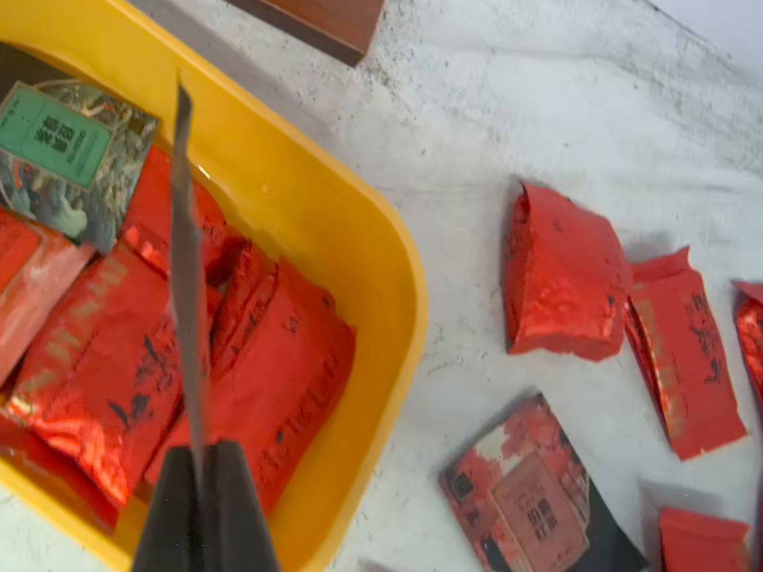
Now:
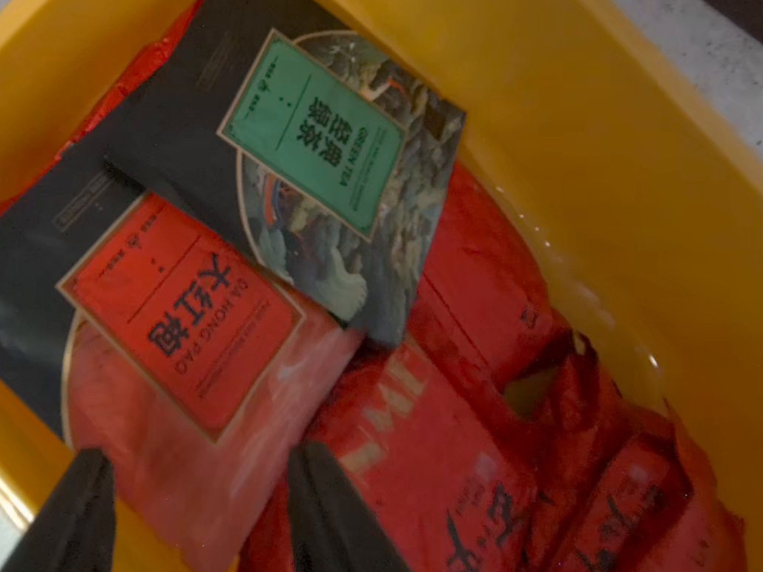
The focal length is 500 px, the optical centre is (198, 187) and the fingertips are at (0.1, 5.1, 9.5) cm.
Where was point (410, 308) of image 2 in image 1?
[119, 228]
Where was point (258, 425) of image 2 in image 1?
[17, 303]
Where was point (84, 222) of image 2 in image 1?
out of view
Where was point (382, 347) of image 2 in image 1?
[103, 252]
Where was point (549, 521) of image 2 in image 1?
[223, 337]
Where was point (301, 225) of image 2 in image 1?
[39, 186]
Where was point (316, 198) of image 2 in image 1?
[49, 170]
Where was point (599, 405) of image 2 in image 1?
[251, 272]
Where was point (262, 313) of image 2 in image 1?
[16, 238]
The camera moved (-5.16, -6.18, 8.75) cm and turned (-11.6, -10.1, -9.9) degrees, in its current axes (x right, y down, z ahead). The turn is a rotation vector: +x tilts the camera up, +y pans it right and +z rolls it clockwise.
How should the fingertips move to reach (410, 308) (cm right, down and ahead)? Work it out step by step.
In image 1: (119, 228)
Lens distortion: small
Corrected for the turn = (119, 228) rotated by (11.6, 10.1, 9.9) degrees = (210, 120)
Parallax in x = 210 − 410 = -200 px
Pixels from centre = 210 − 198 = 12 px
Depth = (focal length × move right − pixels from centre × move ahead) ÷ parallax = (500 × (-5.16) − 12 × 8.75) ÷ (-200) = (-2580 − 105) ÷ (-200) = -2685 ÷ (-200) = 13.4 cm
Right of the camera ≈ 5.7 cm
Down from the camera ≈ 3.0 cm
From the fingertips = (right, down, depth) − fingertips = (5.7, 3.0, 13.4) − (0.1, 5.1, 9.5) = (5.6, -2.1, 3.9) cm
Would the fingertips close on that exact spot? no
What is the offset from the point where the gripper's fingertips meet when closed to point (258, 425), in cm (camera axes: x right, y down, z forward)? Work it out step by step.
In image 1: (17, 303)
Lens distortion: small
Corrected for the turn = (17, 303) rotated by (11.6, 10.1, 9.9) degrees = (107, 174)
Parallax in y = 174 − 425 = -251 px
Pixels from centre = 174 − 187 = -13 px
Depth = (focal length × move down − pixels from centre × move ahead) ÷ parallax = (500 × (-6.18) − (-13) × 8.75) ÷ (-251) = (-3090 − (-113.75)) ÷ (-251) = -2976.25 ÷ (-251) = 11.9 cm
Right of the camera ≈ 1.4 cm
Down from the camera ≈ 5.3 cm
From the fingertips = (right, down, depth) − fingertips = (1.4, 5.3, 11.9) − (0.1, 5.1, 9.5) = (1.3, 0.2, 2.4) cm
Would the fingertips close on that exact spot? no
